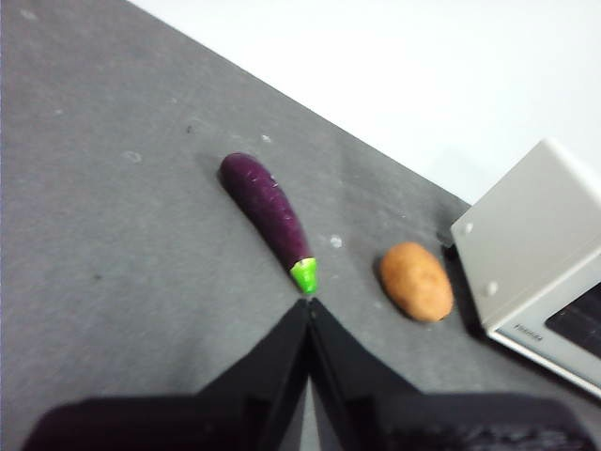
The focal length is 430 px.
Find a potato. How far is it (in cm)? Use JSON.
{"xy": [415, 280], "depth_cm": 43.5}
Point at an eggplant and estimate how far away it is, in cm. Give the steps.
Position in the image: (268, 216)
Edge pixels: (259, 232), (291, 208)
Span in pixels = sqrt((291 - 259)^2 + (232 - 208)^2) = 40 px
Real span: about 3.9 cm
Distance from the camera = focal length * real span / span in pixels = 430 * 3.9 / 40 = 41.9 cm
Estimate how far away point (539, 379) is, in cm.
50.7
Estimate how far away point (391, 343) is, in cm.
41.1
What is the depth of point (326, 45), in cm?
66.6
